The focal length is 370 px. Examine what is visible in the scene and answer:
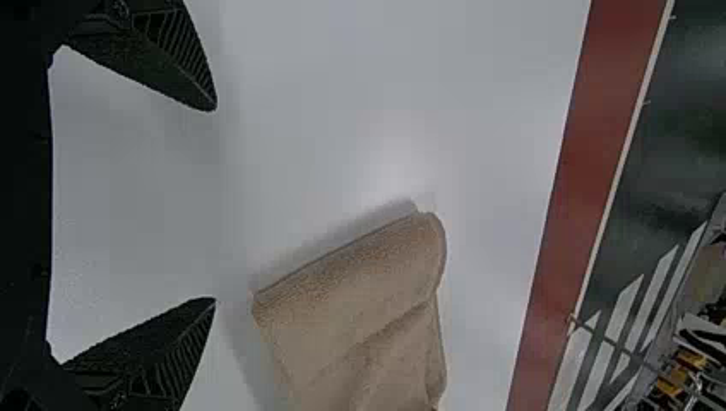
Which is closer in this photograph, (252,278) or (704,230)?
(252,278)

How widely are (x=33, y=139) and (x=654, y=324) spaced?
6.915 m

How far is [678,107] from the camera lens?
2.852 m

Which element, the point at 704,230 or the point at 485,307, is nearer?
the point at 485,307

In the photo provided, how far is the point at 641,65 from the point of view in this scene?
2258 millimetres

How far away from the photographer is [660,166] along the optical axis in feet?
10.180

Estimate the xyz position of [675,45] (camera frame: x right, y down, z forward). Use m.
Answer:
(2.054, -1.045, 2.417)

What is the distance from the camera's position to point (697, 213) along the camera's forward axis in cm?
444.7

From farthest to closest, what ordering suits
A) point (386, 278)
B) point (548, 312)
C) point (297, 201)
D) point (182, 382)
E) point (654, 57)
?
point (548, 312) > point (654, 57) > point (386, 278) > point (297, 201) > point (182, 382)

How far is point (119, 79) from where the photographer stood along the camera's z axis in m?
0.178

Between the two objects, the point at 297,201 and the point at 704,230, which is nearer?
the point at 297,201

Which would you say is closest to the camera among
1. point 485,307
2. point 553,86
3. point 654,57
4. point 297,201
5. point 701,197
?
point 297,201

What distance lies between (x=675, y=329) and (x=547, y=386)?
3899mm

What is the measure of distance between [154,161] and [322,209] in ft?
0.381

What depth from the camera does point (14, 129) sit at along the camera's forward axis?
0.091 m

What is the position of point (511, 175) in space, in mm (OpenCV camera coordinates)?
(159, -31, 398)

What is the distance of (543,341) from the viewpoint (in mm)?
3022

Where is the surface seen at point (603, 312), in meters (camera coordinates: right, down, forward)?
(2.377, 1.074, 3.636)

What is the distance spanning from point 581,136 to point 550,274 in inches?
39.99

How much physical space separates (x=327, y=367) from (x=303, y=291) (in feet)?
0.288

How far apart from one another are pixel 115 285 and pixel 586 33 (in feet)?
7.206

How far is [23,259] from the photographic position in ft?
0.303

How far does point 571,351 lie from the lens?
3.480 m
